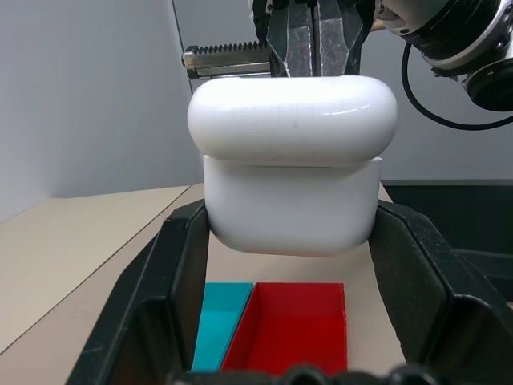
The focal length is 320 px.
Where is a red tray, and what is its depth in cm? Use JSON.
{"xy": [276, 313], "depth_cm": 25.3}
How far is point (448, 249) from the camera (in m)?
0.066
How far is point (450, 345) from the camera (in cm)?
6.1
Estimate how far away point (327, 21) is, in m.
0.085
